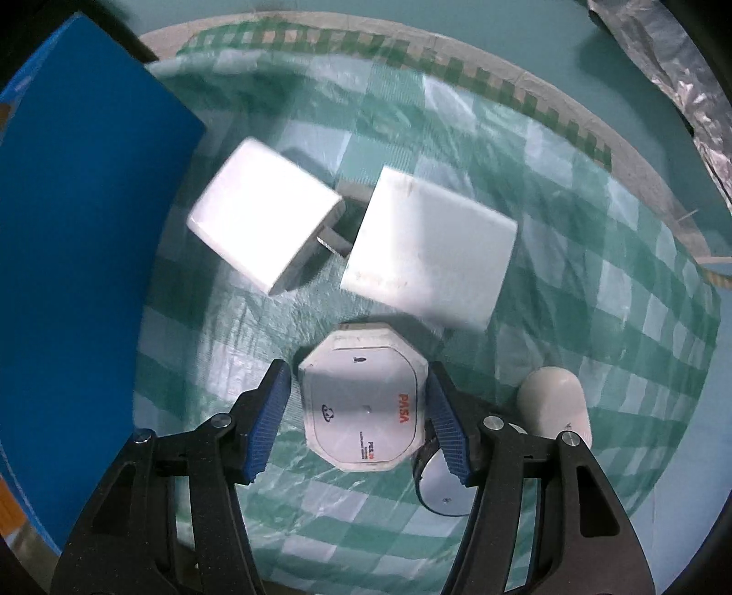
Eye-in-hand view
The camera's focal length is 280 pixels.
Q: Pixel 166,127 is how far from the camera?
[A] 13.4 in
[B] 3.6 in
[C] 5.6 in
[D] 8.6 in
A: [B]
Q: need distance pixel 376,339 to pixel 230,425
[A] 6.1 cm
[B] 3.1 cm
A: [A]
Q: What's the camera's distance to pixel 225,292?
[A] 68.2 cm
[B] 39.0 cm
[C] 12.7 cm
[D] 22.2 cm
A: [C]
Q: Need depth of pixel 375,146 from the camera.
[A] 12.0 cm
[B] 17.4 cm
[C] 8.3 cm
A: [A]
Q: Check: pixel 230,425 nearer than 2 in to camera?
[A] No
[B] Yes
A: [A]
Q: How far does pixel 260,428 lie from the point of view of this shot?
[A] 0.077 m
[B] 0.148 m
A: [A]
